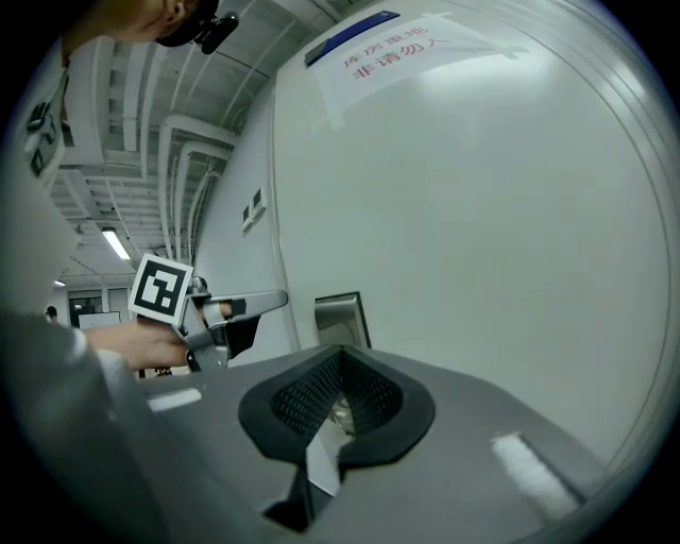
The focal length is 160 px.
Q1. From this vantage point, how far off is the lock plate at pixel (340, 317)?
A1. Depth: 188 millimeters.

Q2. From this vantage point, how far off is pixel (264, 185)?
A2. Depth: 441 millimeters.

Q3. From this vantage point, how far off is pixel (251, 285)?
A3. Depth: 524 millimeters.

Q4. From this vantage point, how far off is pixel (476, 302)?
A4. Depth: 114 millimeters.

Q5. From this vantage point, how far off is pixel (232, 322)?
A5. Depth: 168 millimeters.

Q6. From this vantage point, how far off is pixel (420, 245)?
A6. Depth: 147 millimeters.

